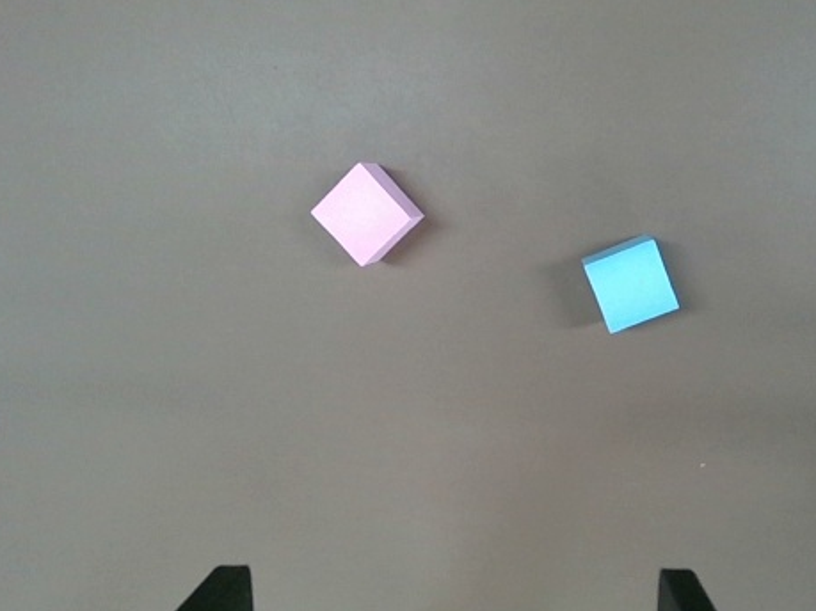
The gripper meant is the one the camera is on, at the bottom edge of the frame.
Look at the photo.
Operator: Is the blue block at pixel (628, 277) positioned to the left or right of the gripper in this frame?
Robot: Right.
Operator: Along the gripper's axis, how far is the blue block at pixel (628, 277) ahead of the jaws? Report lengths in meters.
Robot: About 0.402 m.
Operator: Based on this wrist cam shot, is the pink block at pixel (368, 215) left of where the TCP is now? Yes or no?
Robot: Yes.
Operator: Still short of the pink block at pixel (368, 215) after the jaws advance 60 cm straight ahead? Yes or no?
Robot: No.
